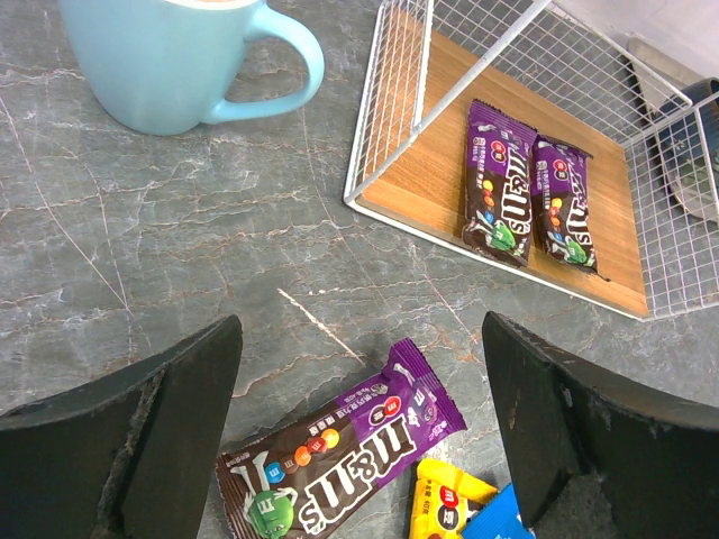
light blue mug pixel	<181, 56>
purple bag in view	Yes
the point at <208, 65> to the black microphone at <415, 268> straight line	No black microphone in view
